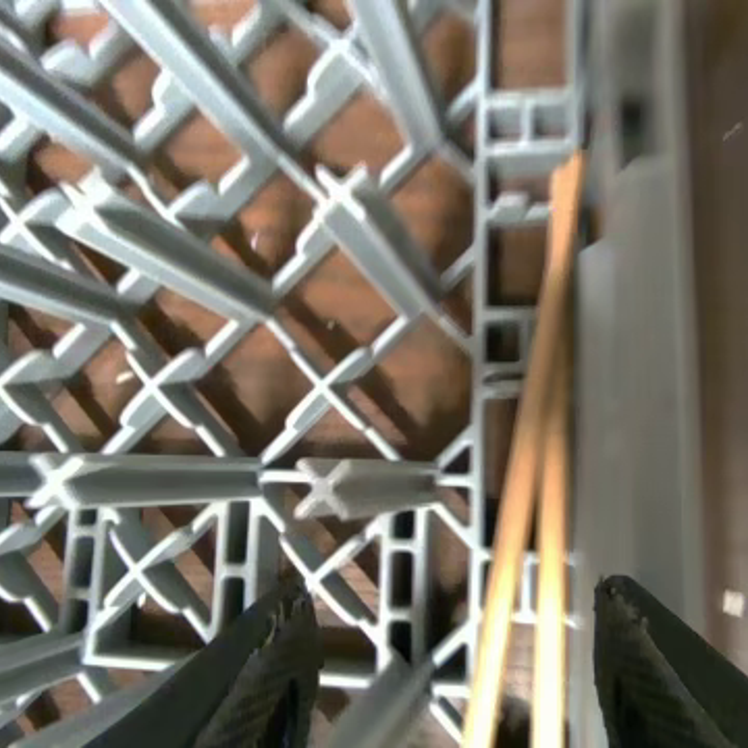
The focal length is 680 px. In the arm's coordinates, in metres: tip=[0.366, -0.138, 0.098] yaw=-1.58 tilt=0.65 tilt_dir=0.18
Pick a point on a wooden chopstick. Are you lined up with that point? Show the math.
Wooden chopstick: pixel (553, 310)
Spot straight below the gripper: (483, 564)
Offset right in the image ≈ 0.018 m
Offset up in the image ≈ 0.064 m
Image right, in the arm's axes = (cos(yaw), sin(yaw)) = (cos(-1.58), sin(-1.58)) = (-0.009, -1.000)
Image up, in the arm's axes = (-sin(yaw), cos(yaw)) = (1.000, -0.009)
Move = offset right × image right + offset up × image up = 0.018 × (-0.009, -1.000) + 0.064 × (1.000, -0.009) = (0.064, -0.019) m
New position = tip + move = (0.366, -0.138) + (0.064, -0.019) = (0.430, -0.157) m
Length of the move = √(0.064² + (-0.019)²) = 0.067 m
Lined up (within 0.02 m)? 0.067 ≥ 0.02, so no
